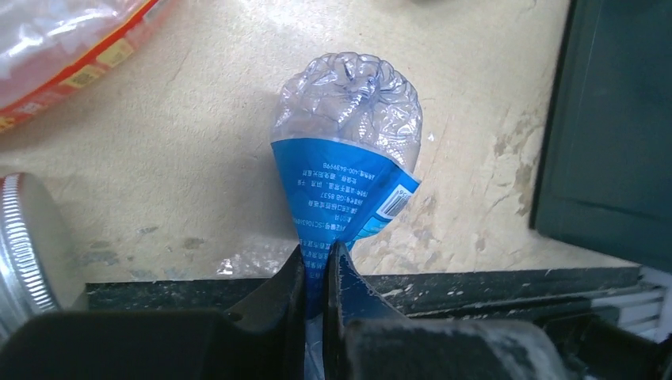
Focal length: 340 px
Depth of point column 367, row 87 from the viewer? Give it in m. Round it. I'd estimate 0.13 m.
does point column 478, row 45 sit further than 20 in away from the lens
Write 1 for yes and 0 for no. 0
